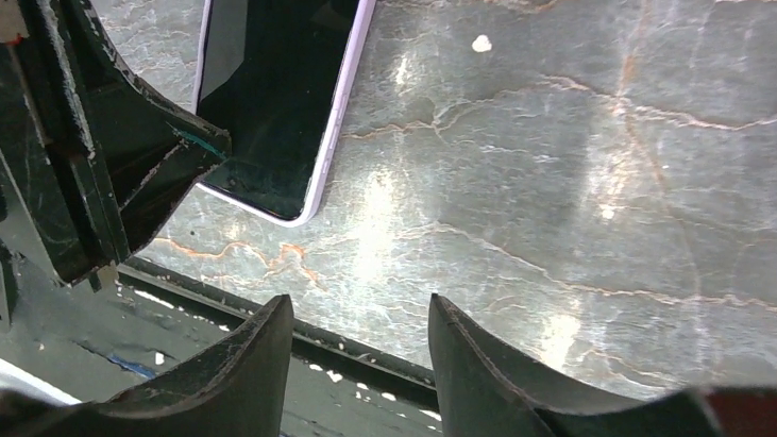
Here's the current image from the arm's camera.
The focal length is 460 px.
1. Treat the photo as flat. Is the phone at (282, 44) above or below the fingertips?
In the photo, the phone at (282, 44) is above the fingertips.
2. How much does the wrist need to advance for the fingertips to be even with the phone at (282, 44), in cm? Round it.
12 centimetres in the pointing direction.
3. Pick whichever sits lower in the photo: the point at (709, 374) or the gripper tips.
The point at (709, 374) is lower in the photo.
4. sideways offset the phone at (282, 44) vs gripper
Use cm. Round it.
My estimate is 3 centimetres to the left.
